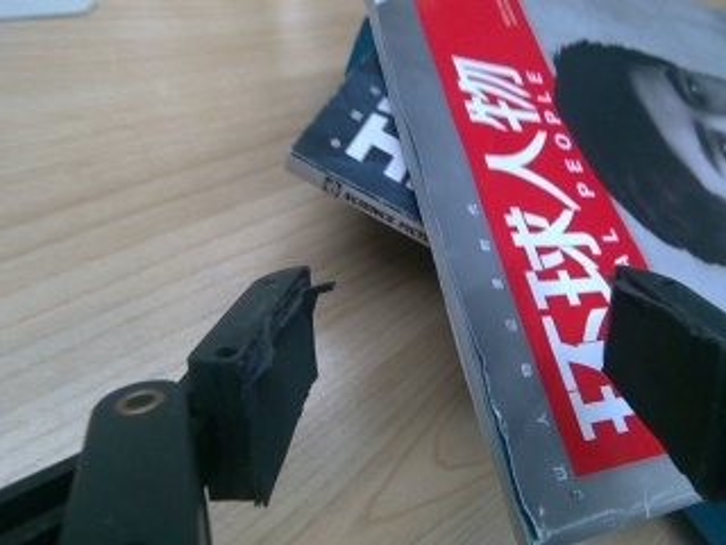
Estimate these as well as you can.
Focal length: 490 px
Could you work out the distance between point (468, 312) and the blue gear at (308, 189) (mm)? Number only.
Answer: no blue gear in this image
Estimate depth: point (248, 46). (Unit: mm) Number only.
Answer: 221
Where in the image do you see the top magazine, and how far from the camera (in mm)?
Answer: (656, 171), 162 mm
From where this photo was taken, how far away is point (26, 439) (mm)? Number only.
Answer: 136
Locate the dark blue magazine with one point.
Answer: (375, 148)
